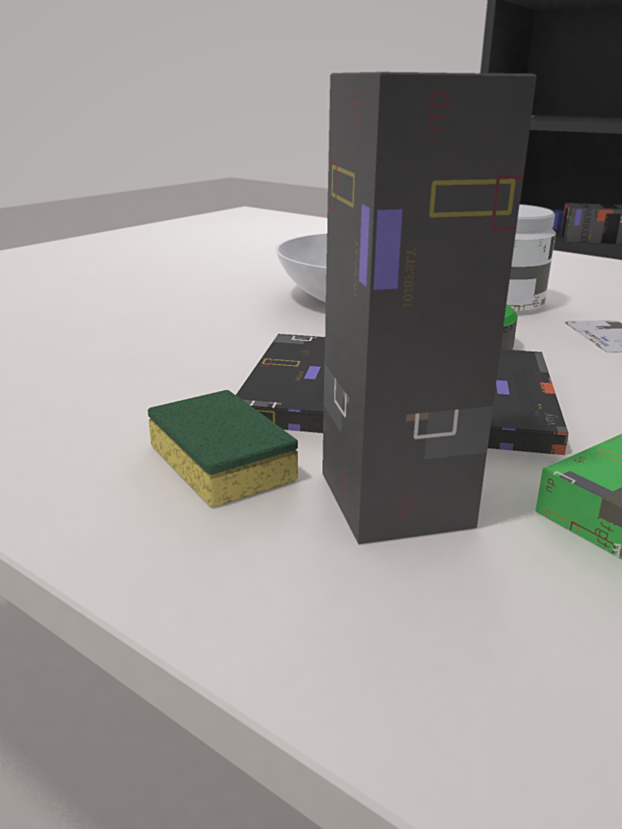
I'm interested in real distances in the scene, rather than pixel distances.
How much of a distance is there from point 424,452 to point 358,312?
0.246 feet

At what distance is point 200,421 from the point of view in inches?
16.51

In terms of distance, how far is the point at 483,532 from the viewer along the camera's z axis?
365mm

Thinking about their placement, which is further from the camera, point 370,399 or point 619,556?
point 619,556

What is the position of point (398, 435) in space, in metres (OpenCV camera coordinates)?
(0.041, 0.010, 0.332)

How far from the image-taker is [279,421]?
1.535 ft

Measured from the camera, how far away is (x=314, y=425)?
18.28 inches

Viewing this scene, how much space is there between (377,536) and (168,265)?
619 mm

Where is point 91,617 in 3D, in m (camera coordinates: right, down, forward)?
(-0.095, 0.088, 0.307)

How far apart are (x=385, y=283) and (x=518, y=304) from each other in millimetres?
438

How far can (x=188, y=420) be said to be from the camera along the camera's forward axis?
420 millimetres

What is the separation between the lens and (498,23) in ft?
4.820

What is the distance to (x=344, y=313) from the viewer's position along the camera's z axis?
1.114ft

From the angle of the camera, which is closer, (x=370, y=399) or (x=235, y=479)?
(x=370, y=399)

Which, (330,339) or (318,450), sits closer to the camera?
(330,339)

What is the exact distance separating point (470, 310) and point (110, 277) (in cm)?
60.5

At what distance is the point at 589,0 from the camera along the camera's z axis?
144.8 centimetres

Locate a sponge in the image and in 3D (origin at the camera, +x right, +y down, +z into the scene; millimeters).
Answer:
[223, 446], at (-48, 18, 391)

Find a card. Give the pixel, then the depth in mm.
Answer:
(601, 333), 656 mm
